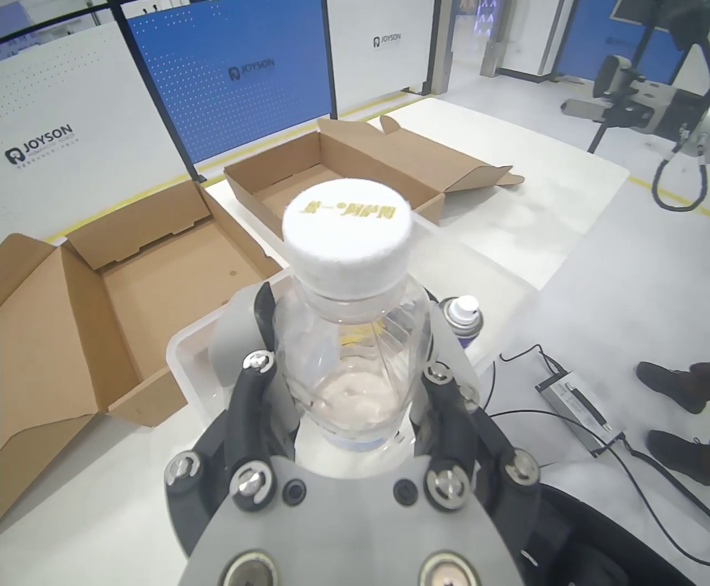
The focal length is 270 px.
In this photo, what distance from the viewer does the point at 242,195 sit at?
451 mm

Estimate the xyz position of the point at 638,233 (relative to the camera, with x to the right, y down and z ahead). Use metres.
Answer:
(1.734, -0.428, 1.461)

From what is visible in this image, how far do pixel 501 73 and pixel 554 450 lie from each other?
4.842m

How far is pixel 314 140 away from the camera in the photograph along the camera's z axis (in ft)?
1.782

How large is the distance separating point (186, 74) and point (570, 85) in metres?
4.444

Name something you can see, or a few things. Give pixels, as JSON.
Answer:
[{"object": "clear plastic bottle", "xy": [345, 235]}]

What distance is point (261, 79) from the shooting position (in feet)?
6.665

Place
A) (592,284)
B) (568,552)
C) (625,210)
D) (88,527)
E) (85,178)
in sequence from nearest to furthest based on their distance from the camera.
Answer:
(88,527) → (568,552) → (592,284) → (625,210) → (85,178)

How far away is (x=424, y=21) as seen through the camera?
2.539 m

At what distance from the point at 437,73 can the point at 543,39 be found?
56.10 inches

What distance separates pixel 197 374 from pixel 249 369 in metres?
0.187

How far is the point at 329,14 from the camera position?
201.0cm

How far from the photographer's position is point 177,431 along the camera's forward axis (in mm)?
274

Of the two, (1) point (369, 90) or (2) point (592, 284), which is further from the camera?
(1) point (369, 90)

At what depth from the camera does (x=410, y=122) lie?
71.3 cm

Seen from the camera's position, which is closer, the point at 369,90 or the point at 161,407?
the point at 161,407

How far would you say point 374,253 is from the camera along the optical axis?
0.229 ft

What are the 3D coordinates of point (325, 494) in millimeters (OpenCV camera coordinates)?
(-6, 43, 59)
